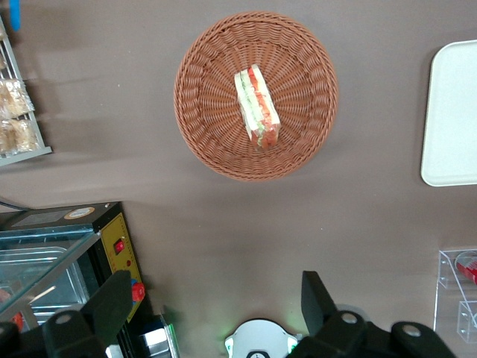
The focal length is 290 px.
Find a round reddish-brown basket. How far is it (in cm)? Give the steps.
Position in the image: (201, 112)
Opposite edges: (174, 96), (337, 96)
Size in pixels = 337 - 174 = 163 px
Real size ≈ 29.3 cm
Depth = focal length · real size / size in pixels = 290 · 29.3 / 163 = 52.1 cm
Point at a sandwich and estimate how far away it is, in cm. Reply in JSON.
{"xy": [257, 108], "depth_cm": 48.6}
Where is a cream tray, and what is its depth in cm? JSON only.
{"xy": [455, 112], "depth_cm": 53.8}
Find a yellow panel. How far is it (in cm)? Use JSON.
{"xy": [119, 246], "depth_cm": 62.9}
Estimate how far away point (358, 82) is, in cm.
53.7
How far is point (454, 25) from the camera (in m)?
0.497
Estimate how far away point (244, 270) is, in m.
0.689
